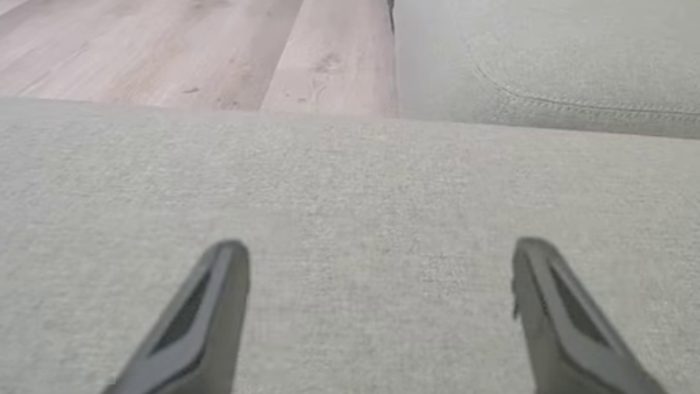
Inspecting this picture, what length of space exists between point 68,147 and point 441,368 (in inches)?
8.99

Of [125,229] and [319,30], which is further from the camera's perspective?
[319,30]

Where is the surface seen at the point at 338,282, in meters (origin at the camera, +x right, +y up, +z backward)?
(-0.004, -0.031, -0.244)

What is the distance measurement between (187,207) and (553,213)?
15.9 centimetres

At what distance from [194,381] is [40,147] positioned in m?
0.30

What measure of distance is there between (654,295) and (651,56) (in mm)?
429

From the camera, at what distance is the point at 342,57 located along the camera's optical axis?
1.59 meters

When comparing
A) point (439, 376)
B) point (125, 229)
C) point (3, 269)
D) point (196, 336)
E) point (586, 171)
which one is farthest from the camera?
point (586, 171)

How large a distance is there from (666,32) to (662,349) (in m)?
0.52

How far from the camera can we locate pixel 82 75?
4.576 feet

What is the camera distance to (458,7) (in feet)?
2.60

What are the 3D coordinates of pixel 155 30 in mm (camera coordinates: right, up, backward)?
(-481, 413, -1683)

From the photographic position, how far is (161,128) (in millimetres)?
372

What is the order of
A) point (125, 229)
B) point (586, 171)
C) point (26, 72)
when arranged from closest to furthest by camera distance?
point (125, 229) → point (586, 171) → point (26, 72)

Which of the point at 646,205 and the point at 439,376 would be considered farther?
the point at 646,205

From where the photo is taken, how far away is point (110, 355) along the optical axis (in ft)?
0.69

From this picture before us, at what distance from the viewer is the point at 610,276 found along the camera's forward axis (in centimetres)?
25.2

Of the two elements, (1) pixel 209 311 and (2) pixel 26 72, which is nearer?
(1) pixel 209 311

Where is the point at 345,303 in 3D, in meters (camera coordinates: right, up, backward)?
(-0.002, -0.037, -0.234)

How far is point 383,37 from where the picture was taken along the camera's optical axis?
68.98 inches

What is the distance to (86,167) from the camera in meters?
0.32

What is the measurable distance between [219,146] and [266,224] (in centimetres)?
8.8

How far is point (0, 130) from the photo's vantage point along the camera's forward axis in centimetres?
36.2
